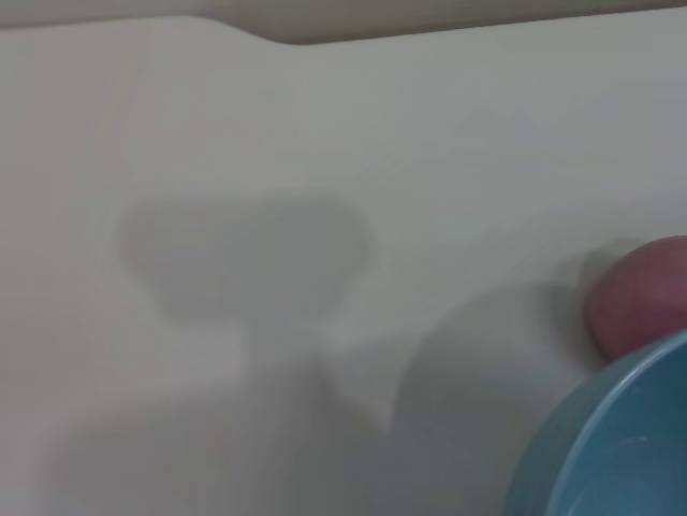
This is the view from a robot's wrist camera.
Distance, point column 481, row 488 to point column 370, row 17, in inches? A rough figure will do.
10 inches
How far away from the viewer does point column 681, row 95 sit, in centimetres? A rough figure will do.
35 centimetres
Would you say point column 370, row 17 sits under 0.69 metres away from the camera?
Yes
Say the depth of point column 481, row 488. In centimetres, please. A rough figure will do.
26 centimetres
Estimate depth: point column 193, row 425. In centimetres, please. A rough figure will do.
25 centimetres
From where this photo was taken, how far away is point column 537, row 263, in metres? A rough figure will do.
0.30 metres
